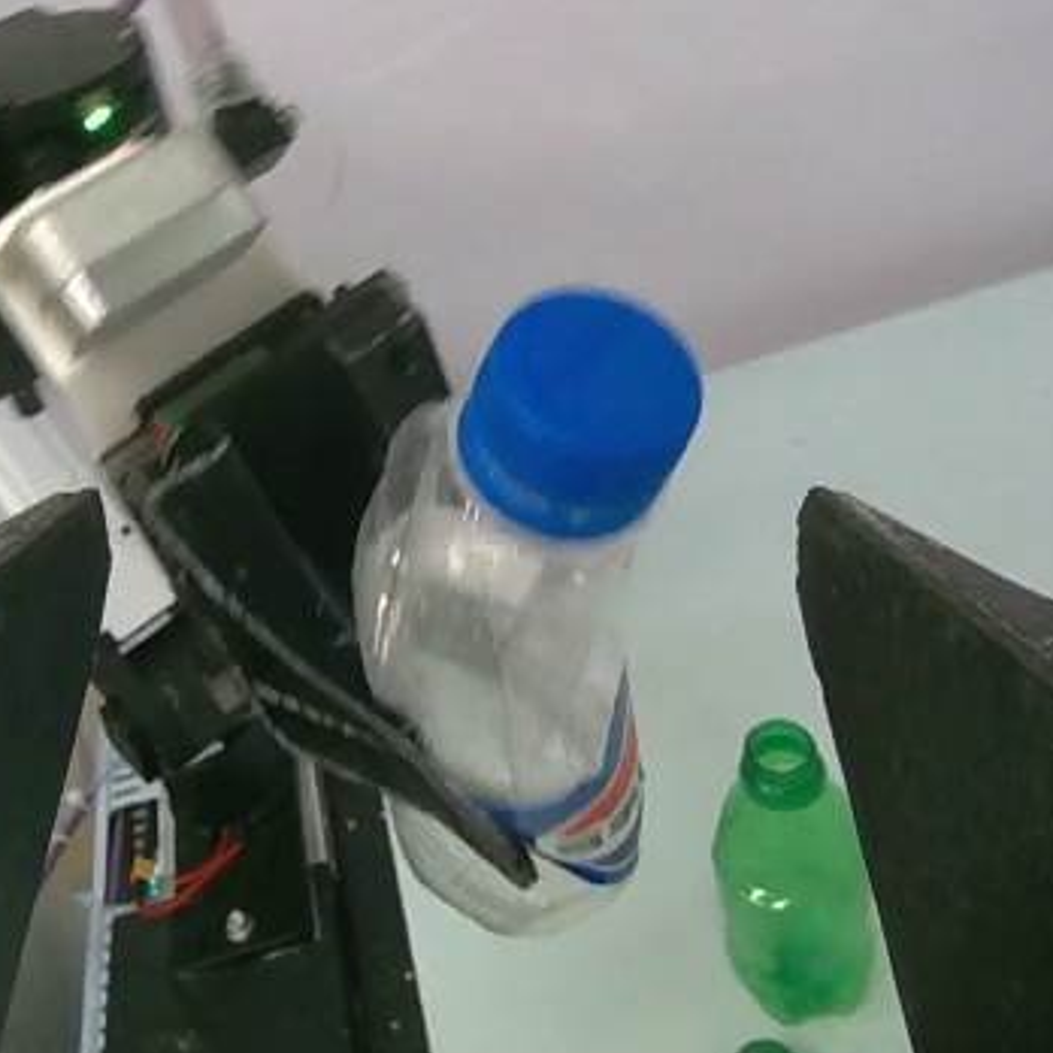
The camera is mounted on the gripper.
Which way should a wrist camera swing, right or left, to re-center its view from the blue cap at pixel [582, 410] to the green bottle at pixel [794, 875]?

Right

If a detector's box for the blue cap at pixel [582, 410] landed squarely on the green bottle at pixel [794, 875], is the box displaced to the left or right of where it belongs?

Right

Were the photo printed and hung upside down on a wall, which of the blue cap at pixel [582, 410] or the green bottle at pixel [794, 875] would be seen nearer the ceiling?

The green bottle

Discarding the one that sits higher in the picture, which of the green bottle at pixel [794, 875] or the blue cap at pixel [582, 410] is kept?

The green bottle

